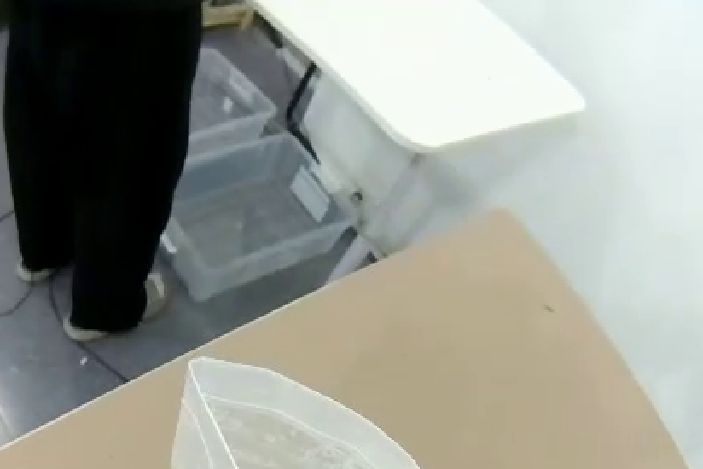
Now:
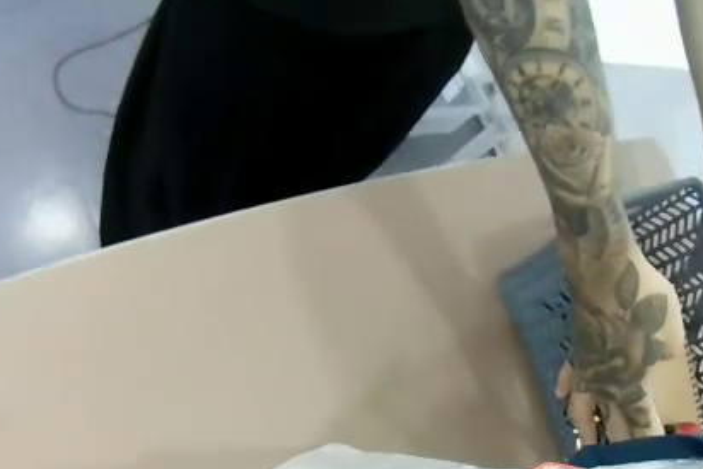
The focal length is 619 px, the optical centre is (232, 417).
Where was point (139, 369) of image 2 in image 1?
out of view
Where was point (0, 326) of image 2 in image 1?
out of view
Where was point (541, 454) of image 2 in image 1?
out of view
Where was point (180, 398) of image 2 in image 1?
out of view
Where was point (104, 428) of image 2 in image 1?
out of view
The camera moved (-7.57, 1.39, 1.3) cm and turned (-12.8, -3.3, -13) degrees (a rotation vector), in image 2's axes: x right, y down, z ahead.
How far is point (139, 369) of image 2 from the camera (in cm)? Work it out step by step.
Same point in image 1: out of view, so can't triangulate
Estimated depth: about 39.6 cm
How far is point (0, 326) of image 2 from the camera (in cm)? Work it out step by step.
Same point in image 1: out of view, so can't triangulate
Estimated depth: about 38.0 cm
